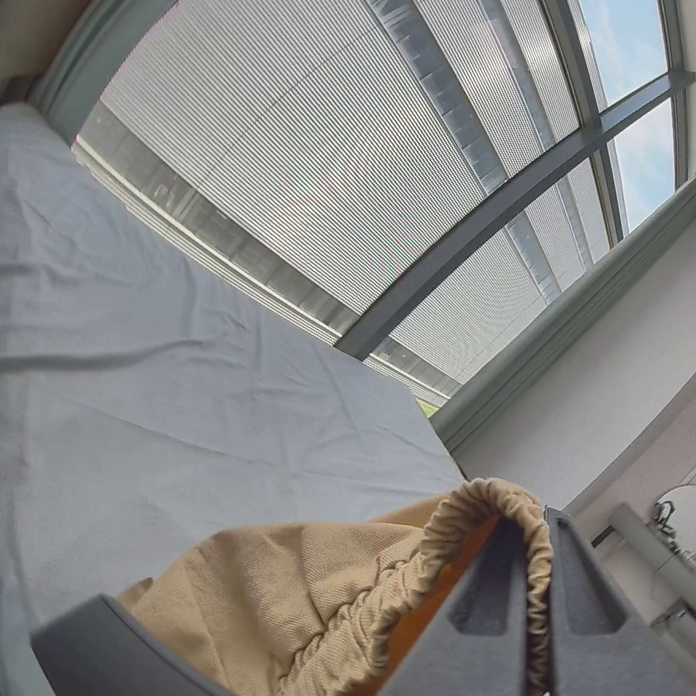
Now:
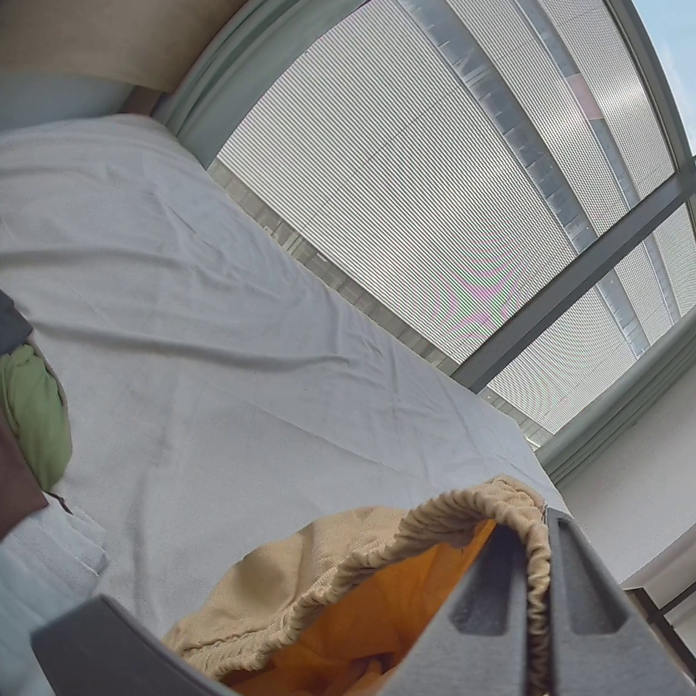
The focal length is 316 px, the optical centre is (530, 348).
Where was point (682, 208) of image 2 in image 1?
[585, 164]
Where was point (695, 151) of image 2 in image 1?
[603, 107]
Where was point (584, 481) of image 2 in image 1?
[492, 435]
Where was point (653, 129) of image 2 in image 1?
[562, 82]
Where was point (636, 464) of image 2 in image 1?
[537, 422]
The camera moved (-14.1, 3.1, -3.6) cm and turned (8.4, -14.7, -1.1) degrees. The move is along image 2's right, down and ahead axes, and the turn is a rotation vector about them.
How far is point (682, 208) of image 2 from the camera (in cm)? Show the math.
Same point in image 1: (585, 164)
Lens distortion: too large to triangulate
Estimated depth ≈ 161.2 cm
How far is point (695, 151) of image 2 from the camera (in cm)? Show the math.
Same point in image 1: (603, 107)
Lens distortion: too large to triangulate
Estimated depth ≈ 151.5 cm
